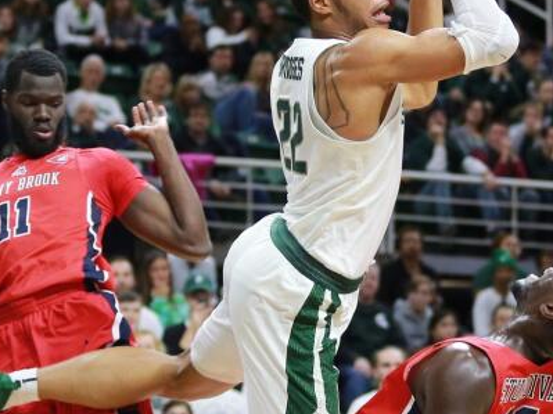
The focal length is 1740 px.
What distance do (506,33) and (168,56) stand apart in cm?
1105

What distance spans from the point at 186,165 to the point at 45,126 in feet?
24.2

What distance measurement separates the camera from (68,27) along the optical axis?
54.5 ft

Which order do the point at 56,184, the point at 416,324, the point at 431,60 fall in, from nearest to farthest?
the point at 431,60 → the point at 56,184 → the point at 416,324

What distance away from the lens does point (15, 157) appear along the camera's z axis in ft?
23.7

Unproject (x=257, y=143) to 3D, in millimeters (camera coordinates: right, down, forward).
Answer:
(-174, -574, 15726)

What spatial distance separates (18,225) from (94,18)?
32.9 ft

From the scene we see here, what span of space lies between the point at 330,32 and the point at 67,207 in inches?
54.6

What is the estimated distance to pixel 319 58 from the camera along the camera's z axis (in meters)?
6.08

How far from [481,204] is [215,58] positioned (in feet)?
9.30

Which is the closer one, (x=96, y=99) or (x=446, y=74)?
(x=446, y=74)

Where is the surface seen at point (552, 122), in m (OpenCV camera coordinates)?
(2.80, -0.86, 17.61)

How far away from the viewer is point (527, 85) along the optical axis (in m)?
18.2

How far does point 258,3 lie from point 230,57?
1362mm

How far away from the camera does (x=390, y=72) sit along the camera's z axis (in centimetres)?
593

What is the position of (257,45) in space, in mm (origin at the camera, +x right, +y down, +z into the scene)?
(-190, -1596, 17192)

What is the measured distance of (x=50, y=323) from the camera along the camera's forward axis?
6.86m

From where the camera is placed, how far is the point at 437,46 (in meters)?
5.91

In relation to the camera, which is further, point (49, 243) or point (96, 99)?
point (96, 99)

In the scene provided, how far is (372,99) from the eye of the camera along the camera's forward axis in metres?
6.01

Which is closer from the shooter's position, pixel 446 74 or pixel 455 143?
pixel 446 74

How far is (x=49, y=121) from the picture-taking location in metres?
7.10

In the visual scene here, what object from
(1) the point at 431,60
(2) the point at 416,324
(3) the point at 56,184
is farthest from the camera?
(2) the point at 416,324
